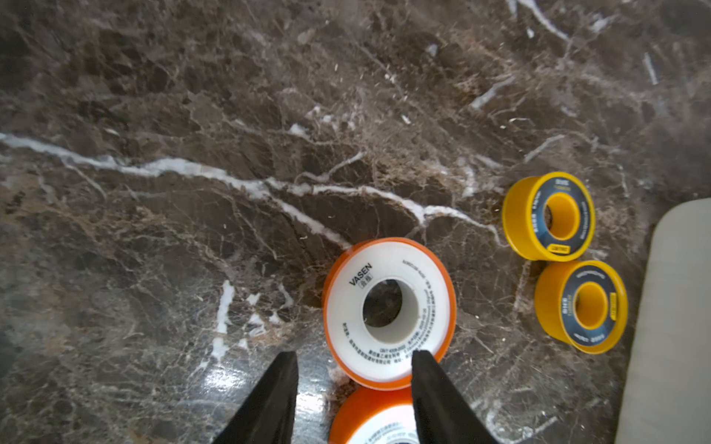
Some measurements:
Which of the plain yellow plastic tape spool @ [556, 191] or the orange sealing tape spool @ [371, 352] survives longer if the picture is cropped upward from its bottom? the plain yellow plastic tape spool
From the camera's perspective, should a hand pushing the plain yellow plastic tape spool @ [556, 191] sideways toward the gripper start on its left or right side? right
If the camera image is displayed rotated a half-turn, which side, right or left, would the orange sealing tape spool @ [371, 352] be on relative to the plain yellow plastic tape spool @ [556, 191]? right
